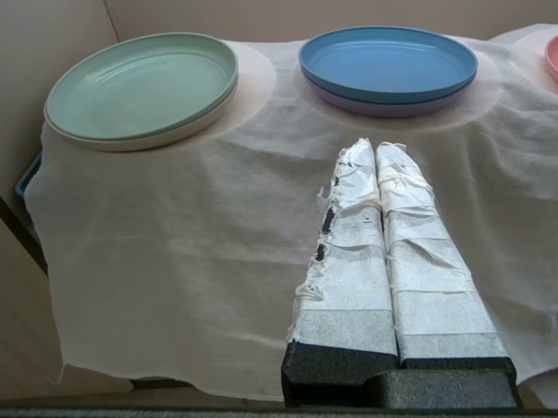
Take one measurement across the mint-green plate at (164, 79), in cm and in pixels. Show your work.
True span ≈ 19.5 cm
Endpoints: (45, 114), (236, 59)
Apparent span = √((236 − 45)² + (114 − 59)²) = 199 px
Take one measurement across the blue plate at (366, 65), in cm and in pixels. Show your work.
True span ≈ 19.4 cm
Endpoints: (301, 65), (477, 65)
Apparent span = 477 − 301 = 176 px
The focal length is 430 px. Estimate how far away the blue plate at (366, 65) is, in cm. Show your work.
Depth = focal length × true span / apparent span = 430 × 19.4 / 176 = 47.4 cm
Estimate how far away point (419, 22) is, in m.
0.683
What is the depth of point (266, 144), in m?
0.419
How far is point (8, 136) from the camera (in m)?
0.423
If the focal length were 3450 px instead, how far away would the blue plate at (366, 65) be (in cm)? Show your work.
Depth = focal length × true span / apparent span = 3450 × 19.4 / 176 = 380.3 cm
